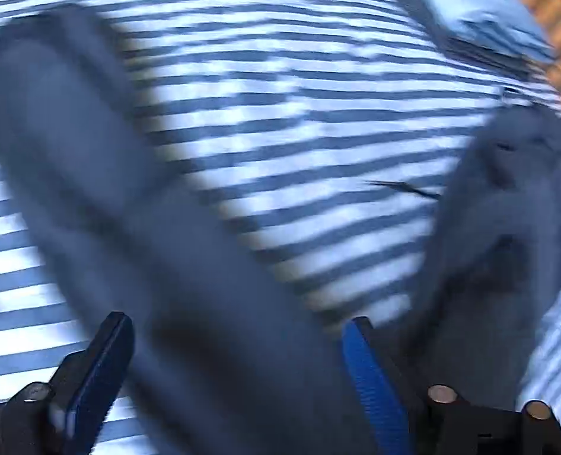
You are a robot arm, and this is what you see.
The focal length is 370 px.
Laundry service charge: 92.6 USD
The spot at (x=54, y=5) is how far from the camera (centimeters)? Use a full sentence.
Along the camera's viewing axis, the spot at (x=54, y=5) is 21.4 centimeters out.
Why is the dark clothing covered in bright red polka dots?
It isn't; it looks plain.
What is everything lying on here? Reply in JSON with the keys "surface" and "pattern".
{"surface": "fabric", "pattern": "stripes"}
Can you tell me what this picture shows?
It is a close view of dark clothing spread over blue-and-white striped fabric, with gripper parts along the bottom edge and something light blue in the top right corner.
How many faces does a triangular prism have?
Five faces
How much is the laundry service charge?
The laundry service charge is 92.6 USD.
